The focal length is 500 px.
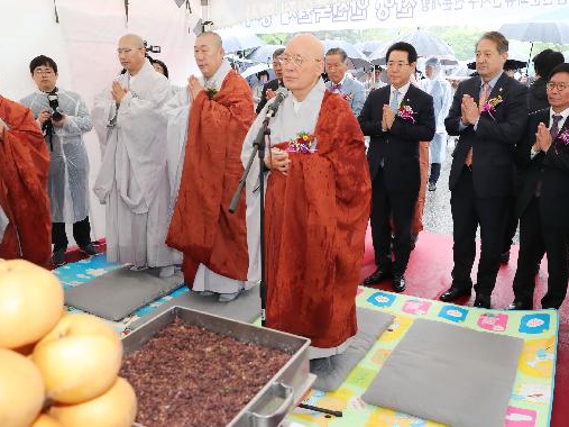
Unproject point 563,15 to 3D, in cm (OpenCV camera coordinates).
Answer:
(283, -201, 492)

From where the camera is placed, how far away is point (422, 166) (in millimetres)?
5130

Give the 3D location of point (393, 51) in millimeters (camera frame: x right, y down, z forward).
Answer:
(849, -1264, 3853)

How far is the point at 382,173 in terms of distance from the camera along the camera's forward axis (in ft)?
13.4

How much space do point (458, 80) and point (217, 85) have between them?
10.1m

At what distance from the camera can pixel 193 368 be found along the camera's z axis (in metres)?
1.50

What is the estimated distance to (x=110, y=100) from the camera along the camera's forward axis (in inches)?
165

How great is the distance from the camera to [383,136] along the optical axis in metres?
4.03

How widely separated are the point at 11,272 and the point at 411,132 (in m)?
3.36

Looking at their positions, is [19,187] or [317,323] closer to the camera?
[317,323]

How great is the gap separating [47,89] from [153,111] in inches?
44.0

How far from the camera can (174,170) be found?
157 inches

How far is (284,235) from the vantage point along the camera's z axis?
104 inches

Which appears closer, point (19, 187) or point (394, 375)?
point (394, 375)

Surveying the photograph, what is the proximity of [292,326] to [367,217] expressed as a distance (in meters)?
0.73

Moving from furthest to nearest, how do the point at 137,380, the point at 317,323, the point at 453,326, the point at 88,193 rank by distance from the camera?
the point at 88,193 > the point at 453,326 > the point at 317,323 > the point at 137,380

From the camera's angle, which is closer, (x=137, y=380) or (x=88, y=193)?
(x=137, y=380)

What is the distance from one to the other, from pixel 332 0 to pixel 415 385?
11.3ft

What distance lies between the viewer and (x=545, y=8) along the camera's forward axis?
162 inches

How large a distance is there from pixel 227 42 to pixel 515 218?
26.7ft

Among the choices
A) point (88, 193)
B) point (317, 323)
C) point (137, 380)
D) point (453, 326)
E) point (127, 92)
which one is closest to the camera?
point (137, 380)

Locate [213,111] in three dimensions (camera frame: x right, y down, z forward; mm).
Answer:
(-493, -712, 3533)

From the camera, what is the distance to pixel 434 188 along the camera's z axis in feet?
25.3
